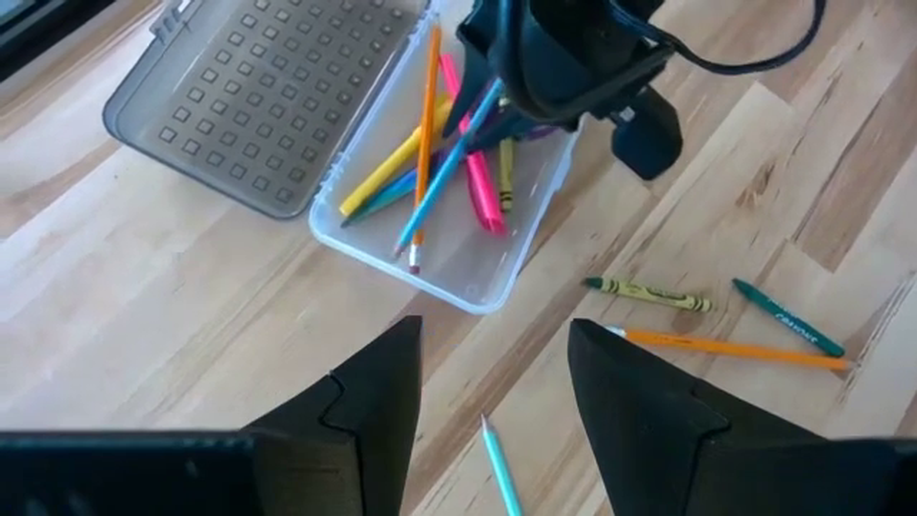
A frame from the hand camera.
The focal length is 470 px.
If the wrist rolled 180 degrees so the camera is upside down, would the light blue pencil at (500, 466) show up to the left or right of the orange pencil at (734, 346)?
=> Right
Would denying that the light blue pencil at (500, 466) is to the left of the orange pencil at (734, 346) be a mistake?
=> Yes
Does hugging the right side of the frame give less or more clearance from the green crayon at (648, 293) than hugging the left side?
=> Less
